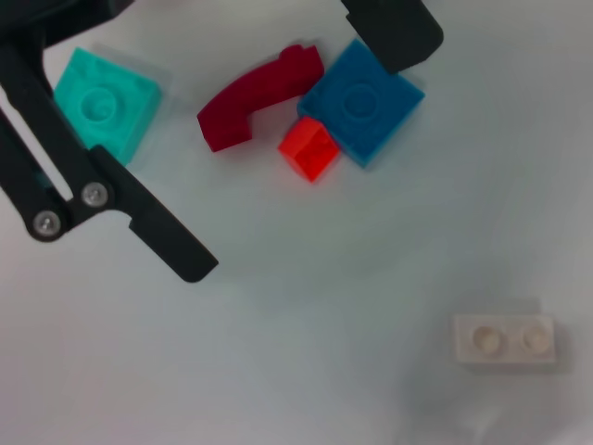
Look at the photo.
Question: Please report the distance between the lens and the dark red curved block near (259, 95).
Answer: 19.3 centimeters

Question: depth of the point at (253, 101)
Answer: 19.6 centimeters

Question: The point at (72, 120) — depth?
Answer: 19.7 centimeters

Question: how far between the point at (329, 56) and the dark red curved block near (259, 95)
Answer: 3.4 centimeters

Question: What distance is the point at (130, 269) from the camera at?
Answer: 20.0 centimeters

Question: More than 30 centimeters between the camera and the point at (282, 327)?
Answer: no

